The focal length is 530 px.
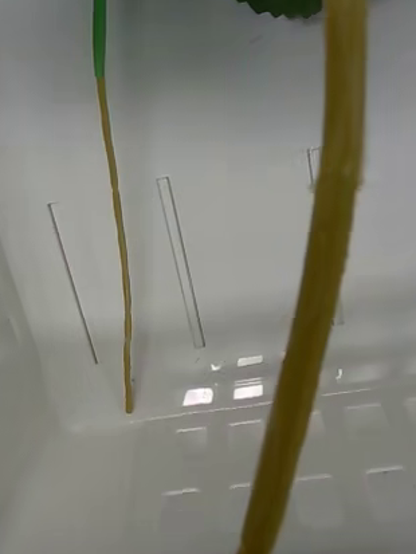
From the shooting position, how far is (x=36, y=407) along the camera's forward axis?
232 mm

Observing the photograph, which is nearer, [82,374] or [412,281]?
[412,281]

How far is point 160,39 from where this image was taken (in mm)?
201

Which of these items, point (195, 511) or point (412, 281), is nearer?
point (195, 511)

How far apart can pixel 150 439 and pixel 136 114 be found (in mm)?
137

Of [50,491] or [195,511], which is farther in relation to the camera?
[50,491]

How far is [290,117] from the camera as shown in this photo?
20.5cm

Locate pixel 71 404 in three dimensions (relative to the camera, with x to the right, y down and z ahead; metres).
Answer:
(-0.064, 0.061, 0.244)

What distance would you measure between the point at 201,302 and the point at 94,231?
54 millimetres

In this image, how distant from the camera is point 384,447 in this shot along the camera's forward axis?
198 millimetres

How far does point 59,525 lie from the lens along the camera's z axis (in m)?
0.189

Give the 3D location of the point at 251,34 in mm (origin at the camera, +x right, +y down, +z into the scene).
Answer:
(16, -88, 198)

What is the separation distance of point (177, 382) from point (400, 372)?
9.8 centimetres

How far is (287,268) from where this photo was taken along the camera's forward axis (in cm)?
22.1

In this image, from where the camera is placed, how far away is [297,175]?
8.28 inches

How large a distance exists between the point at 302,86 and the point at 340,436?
0.449 ft

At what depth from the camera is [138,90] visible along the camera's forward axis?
20.6cm
